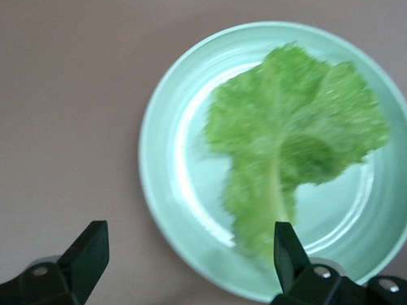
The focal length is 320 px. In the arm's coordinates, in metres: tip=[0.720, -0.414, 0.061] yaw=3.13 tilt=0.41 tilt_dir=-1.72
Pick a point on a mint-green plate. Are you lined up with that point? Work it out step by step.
Mint-green plate: at (168, 169)
Spot straight below the gripper: (191, 239)
Gap right in the picture ≈ -0.017 m
Gap up in the picture ≈ 0.047 m
Picture right, in the arm's axes = (cos(yaw), sin(yaw)) = (cos(3.13), sin(3.13)) = (-1.000, 0.012)
Picture up, in the arm's axes = (-sin(yaw), cos(yaw)) = (-0.012, -1.000)
Move = gap right * picture right + gap up * picture up = -0.017 * (-1.000, 0.012) + 0.047 * (-0.012, -1.000) = (0.016, -0.047) m
Goal = tip + move = (0.720, -0.414) + (0.016, -0.047) = (0.736, -0.461) m
Distance to move = sqrt(0.016^2 + (-0.047)^2) = 0.050 m
Lined up (within 0.02 m)? 0.050 >= 0.02, so no
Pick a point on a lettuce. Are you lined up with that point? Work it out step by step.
Lettuce: at (298, 135)
Spot straight below the gripper: (191, 239)
Gap right in the picture ≈ 0.076 m
Gap up in the picture ≈ 0.068 m
Picture right, in the arm's axes = (cos(yaw), sin(yaw)) = (cos(3.13), sin(3.13)) = (-1.000, 0.012)
Picture up, in the arm's axes = (-sin(yaw), cos(yaw)) = (-0.012, -1.000)
Move = gap right * picture right + gap up * picture up = 0.076 * (-1.000, 0.012) + 0.068 * (-0.012, -1.000) = (-0.077, -0.067) m
Goal = tip + move = (0.720, -0.414) + (-0.077, -0.067) = (0.643, -0.481) m
Distance to move = sqrt((-0.077)^2 + (-0.067)^2) = 0.102 m
Lined up (within 0.02 m)? 0.102 >= 0.02, so no
